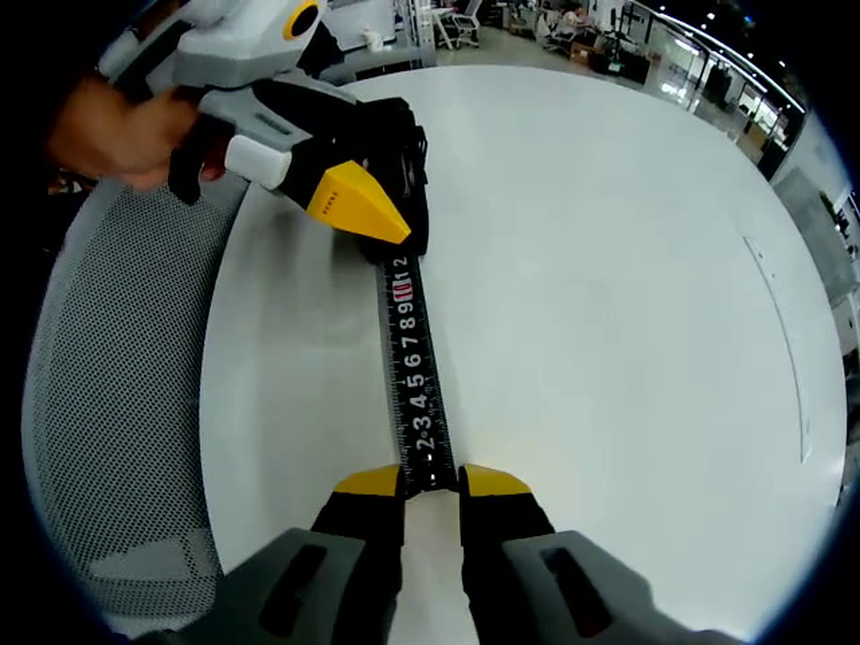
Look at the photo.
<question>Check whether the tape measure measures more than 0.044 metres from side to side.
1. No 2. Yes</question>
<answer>1.</answer>
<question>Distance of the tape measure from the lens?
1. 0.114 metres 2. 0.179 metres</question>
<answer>1.</answer>
